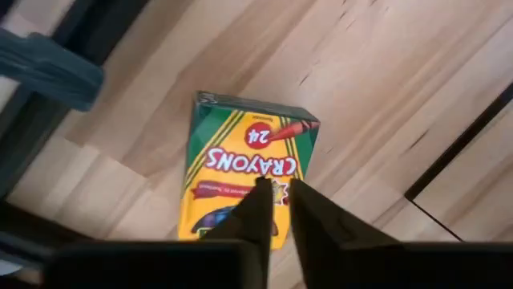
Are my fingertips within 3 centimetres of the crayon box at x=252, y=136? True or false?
False.
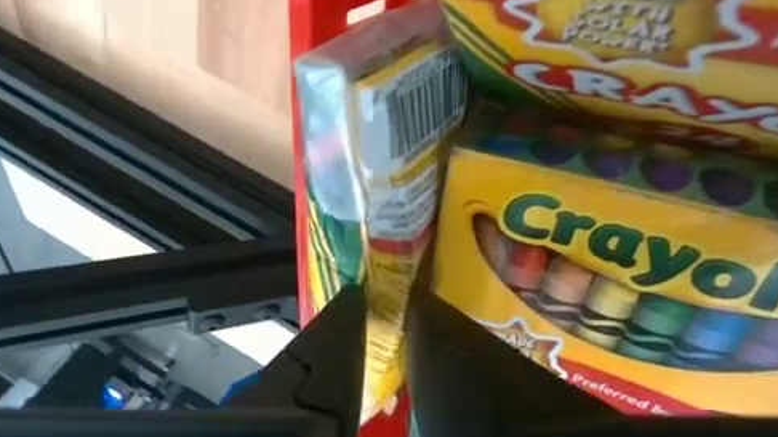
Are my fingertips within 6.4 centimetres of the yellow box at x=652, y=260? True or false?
True.
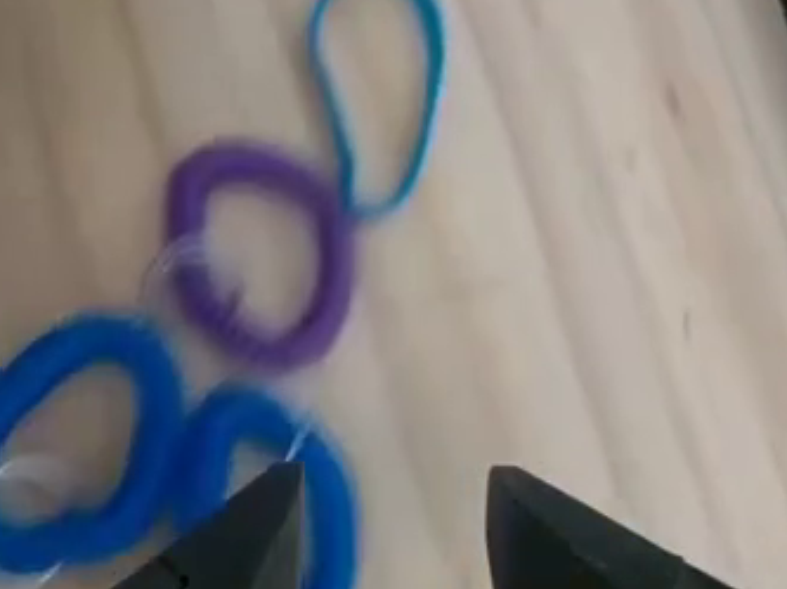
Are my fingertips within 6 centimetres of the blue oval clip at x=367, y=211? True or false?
False.
